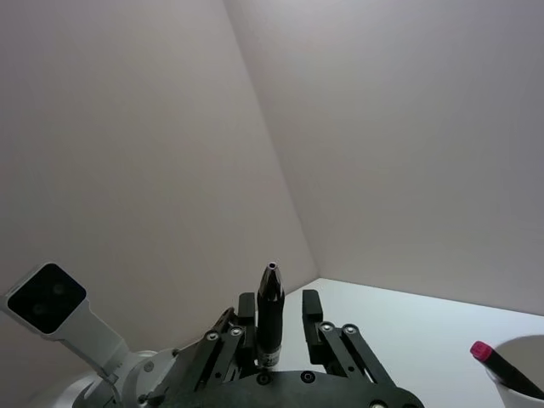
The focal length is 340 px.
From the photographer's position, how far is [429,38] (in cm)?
49.6

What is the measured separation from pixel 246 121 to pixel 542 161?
0.630 m

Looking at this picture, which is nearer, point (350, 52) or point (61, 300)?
point (61, 300)

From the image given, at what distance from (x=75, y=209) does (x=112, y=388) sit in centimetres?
48.5

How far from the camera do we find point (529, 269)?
0.495 metres

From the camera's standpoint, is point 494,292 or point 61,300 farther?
point 494,292

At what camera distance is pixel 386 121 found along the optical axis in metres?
0.612

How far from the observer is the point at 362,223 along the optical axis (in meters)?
0.753

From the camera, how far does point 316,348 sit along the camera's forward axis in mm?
139

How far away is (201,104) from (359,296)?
0.590 meters

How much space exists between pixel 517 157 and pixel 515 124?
4.6cm

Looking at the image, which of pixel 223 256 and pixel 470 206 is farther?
pixel 223 256

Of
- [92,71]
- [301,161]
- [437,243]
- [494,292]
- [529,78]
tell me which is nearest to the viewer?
[529,78]

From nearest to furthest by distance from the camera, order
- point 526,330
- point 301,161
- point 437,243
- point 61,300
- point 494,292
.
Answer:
point 61,300 < point 526,330 < point 494,292 < point 437,243 < point 301,161

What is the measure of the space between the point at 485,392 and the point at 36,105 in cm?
88.6

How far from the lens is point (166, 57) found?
0.787 metres

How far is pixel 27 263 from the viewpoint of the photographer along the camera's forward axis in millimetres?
648

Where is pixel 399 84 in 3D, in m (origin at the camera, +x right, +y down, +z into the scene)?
(0.219, -0.204, 0.566)

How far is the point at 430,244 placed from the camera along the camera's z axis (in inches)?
24.65

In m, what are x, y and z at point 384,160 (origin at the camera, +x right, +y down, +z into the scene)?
(0.221, -0.085, 0.643)

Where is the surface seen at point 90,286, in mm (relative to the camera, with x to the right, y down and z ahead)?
(-376, 171, 696)

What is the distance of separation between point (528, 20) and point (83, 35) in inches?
30.90

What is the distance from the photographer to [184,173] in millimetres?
797
